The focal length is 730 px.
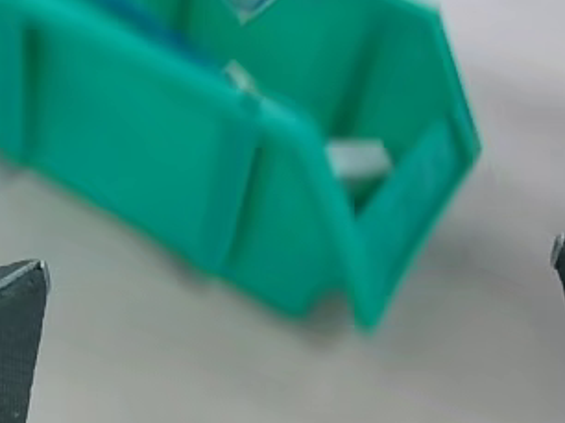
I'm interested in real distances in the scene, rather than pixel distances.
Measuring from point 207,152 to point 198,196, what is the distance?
0.063ft

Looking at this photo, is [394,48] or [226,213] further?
[394,48]

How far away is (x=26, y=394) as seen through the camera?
0.091 metres

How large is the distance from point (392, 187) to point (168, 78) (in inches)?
3.09

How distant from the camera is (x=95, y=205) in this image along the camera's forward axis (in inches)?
10.48

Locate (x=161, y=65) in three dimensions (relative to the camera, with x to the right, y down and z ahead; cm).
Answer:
(-3.4, -4.0, 20.2)

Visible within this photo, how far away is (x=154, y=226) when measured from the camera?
9.72 inches

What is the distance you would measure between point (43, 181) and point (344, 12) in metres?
0.133

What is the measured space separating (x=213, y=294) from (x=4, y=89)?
10.0 cm

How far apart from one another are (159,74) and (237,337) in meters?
0.086

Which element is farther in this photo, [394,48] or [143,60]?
[394,48]

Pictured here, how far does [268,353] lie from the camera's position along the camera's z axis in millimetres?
229

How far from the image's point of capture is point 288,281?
225 millimetres

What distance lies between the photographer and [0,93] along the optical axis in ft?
0.812

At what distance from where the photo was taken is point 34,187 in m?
0.267

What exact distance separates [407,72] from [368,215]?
0.294ft

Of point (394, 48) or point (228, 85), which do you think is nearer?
point (228, 85)

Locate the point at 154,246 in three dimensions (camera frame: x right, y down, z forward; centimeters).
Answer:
(-4.5, 1.2, 25.6)

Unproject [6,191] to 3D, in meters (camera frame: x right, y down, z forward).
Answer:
(-0.102, -0.008, 0.263)

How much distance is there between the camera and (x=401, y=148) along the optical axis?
297mm

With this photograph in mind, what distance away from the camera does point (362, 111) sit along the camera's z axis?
300 millimetres
